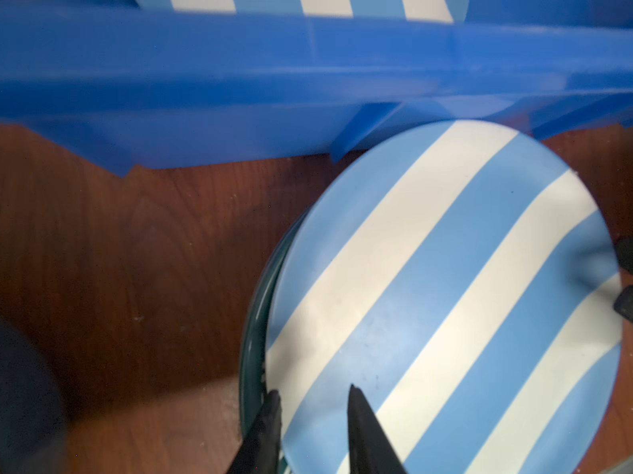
Left or right of the claw is the teal-rimmed plate at (252, 331)?
Answer:
left
What is the forward (approach-axis) distance from the jaw tips to the teal-rimmed plate at (252, 331), in centimetres?
Answer:
2.8
